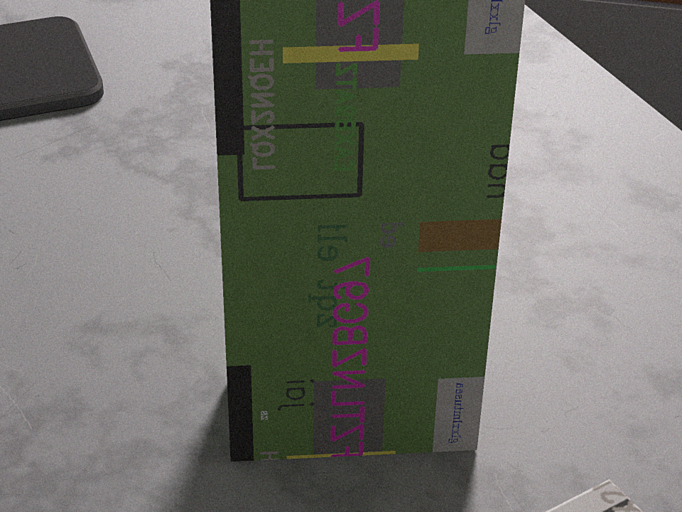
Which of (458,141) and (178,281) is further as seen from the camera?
(178,281)

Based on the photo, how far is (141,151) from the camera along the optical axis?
622mm

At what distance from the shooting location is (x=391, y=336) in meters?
0.451

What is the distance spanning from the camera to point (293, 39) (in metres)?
0.382

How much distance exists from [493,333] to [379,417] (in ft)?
0.259

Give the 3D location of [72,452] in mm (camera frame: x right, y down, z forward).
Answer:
(-90, 66, 483)

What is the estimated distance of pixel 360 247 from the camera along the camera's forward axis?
42.8cm

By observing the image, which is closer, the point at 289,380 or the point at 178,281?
the point at 289,380

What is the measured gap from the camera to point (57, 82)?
2.131ft

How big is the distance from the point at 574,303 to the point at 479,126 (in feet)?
0.529

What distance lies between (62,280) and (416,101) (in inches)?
8.19

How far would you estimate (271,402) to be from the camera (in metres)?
0.464

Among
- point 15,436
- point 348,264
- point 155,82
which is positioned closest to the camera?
point 348,264

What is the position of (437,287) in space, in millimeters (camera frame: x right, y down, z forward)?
(30, 10, 440)

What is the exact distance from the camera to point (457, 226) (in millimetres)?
426

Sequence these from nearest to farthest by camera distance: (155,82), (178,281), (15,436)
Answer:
(15,436) → (178,281) → (155,82)

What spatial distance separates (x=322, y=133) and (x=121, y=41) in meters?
0.317

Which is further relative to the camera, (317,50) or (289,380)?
(289,380)

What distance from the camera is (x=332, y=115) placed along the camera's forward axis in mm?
398

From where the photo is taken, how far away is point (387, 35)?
384mm

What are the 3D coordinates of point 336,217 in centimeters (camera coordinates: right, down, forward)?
(-0.1, -1.1, 42.0)

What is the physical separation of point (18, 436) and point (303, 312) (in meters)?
0.117

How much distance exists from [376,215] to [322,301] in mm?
36
